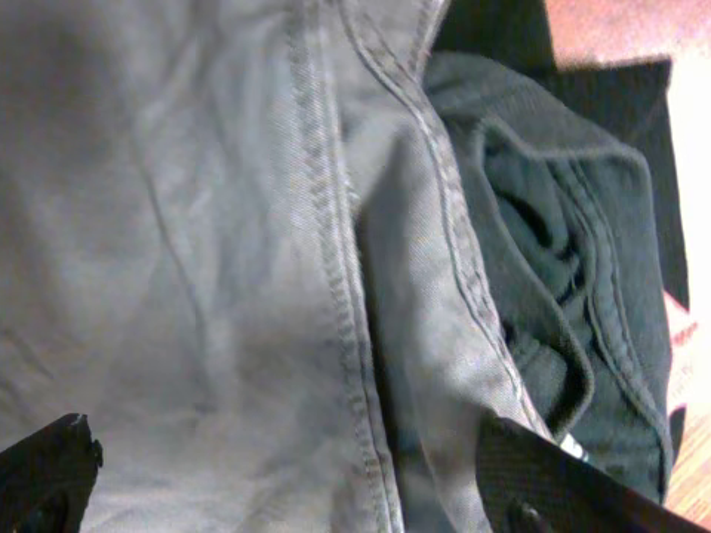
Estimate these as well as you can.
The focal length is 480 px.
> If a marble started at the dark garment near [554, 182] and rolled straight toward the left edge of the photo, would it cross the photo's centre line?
yes
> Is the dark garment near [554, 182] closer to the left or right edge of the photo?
right
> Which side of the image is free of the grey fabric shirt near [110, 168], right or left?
right
